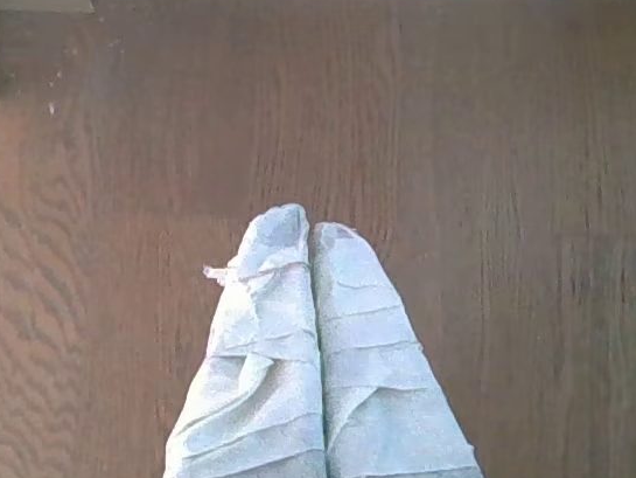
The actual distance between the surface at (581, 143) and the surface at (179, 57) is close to 356 millimetres.
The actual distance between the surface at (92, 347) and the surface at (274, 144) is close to 232 millimetres.
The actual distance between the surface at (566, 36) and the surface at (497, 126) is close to 104 millimetres.
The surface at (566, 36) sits 695 millimetres from the camera.
